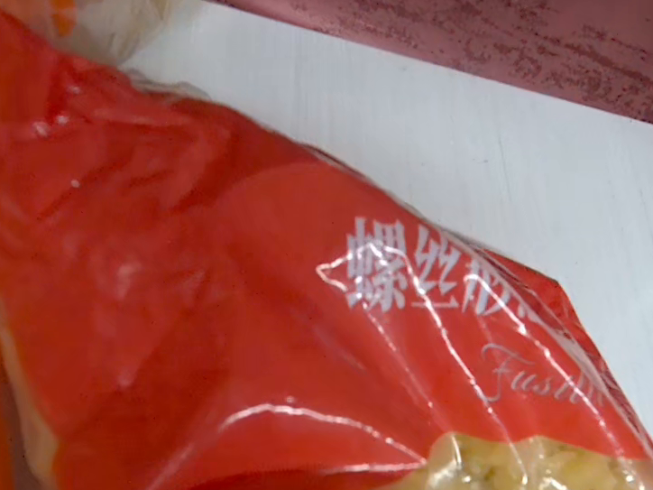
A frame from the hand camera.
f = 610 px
Q1. Need to know the nearer one: the surface at <58, 124> or the surface at <246, 58>.
1: the surface at <58, 124> 2: the surface at <246, 58>
A1. 1

Q2. Let me know whether the surface at <620, 463> is farther from the camera than 8 centimeters.
1: Yes 2: No
A2. 1

Q3. Which sits closer to the camera, the surface at <401, 112> or the surface at <361, 301>, in this frame?
1: the surface at <361, 301> 2: the surface at <401, 112>
A3. 1

